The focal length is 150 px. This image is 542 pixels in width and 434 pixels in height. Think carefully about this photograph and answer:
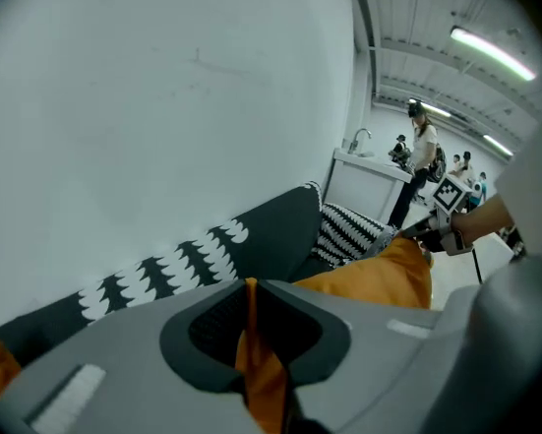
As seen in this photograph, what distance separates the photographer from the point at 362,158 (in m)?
0.862

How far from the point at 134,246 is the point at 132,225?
0.117 feet

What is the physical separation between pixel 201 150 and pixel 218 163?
0.165 feet

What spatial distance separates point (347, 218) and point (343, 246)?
0.406ft

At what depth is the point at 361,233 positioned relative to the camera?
23.64 inches

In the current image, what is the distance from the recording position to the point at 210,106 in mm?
218

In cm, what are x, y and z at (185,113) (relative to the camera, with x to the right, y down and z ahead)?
(-13.8, -17.1, 18.9)

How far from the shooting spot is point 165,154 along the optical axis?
0.627ft

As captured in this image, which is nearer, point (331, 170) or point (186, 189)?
point (186, 189)

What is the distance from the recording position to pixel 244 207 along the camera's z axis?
38.8cm

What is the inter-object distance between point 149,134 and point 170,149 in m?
0.042

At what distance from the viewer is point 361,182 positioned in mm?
919

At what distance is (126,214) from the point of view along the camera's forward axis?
16.7 centimetres

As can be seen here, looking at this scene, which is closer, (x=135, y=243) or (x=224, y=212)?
(x=135, y=243)

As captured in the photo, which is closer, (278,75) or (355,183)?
(278,75)

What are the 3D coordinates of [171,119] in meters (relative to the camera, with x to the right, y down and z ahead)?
(-0.153, -0.154, 0.176)

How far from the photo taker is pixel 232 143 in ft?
0.963

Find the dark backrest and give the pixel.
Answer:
(236, 242)
